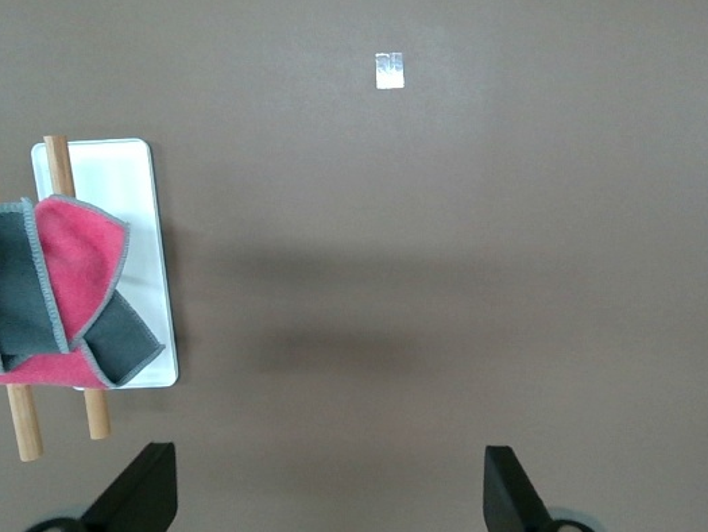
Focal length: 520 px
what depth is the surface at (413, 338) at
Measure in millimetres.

519

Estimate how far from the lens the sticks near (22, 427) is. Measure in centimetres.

39.8

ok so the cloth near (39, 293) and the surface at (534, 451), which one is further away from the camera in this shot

surface at (534, 451)

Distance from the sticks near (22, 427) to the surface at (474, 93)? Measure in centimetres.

46.0

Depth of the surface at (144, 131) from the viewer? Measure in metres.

0.481

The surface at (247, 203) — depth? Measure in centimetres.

49.3

